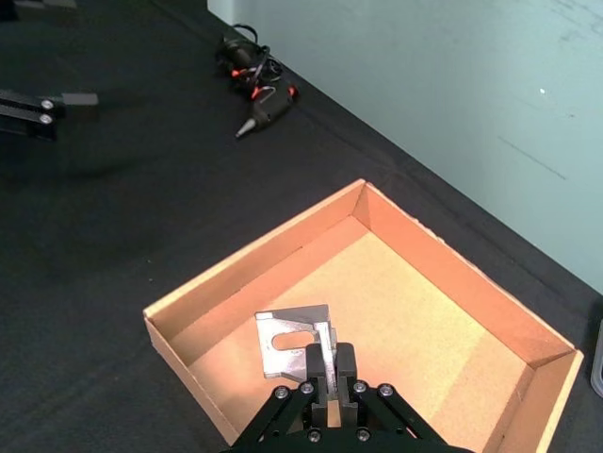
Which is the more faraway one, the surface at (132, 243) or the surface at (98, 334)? Probably the surface at (132, 243).
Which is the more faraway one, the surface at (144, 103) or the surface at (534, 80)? Probably the surface at (534, 80).
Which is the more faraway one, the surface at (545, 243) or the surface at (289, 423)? Probably the surface at (545, 243).
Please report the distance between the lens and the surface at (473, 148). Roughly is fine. 648 mm.
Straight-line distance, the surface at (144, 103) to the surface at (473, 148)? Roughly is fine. ~535 mm
